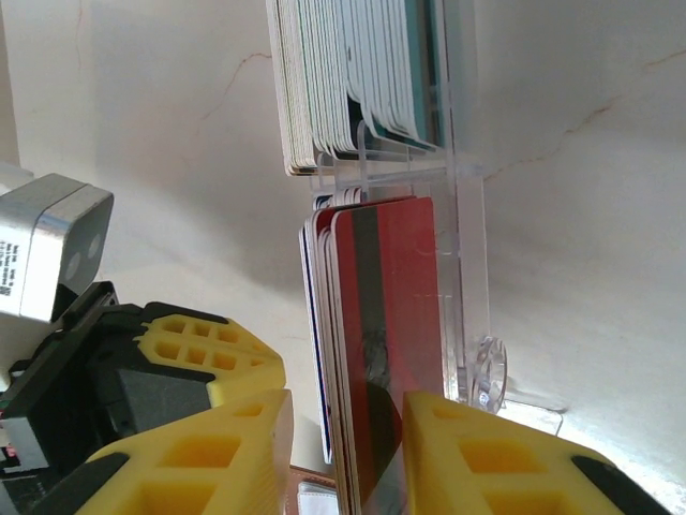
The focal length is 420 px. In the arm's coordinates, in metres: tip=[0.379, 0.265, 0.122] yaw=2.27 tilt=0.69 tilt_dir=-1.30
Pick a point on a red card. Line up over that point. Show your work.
Red card: at (391, 323)
Where the gripper would land: (498, 297)
Gap right in the picture ~ 0.008 m (measured parallel to the ground, though from here the point appears left of the landing spot)
Gap up in the picture ~ 0.020 m (measured parallel to the ground, though from here the point appears below the landing spot)
Picture right, in the arm's axes = (cos(yaw), sin(yaw)) = (cos(2.27), sin(2.27)) = (-0.644, 0.765)
Picture up, in the arm's axes = (-sin(yaw), cos(yaw)) = (-0.765, -0.644)
Move = gap right * picture right + gap up * picture up = 0.008 * (-0.644, 0.765) + 0.020 * (-0.765, -0.644) = (-0.020, -0.007) m
New position = tip + move = (0.379, 0.265) + (-0.020, -0.007) = (0.359, 0.258) m
Distance to move = sqrt((-0.020)**2 + (-0.007)**2) = 0.021 m
Already lined up (within 0.02 m)? 0.021 >= 0.02, so no
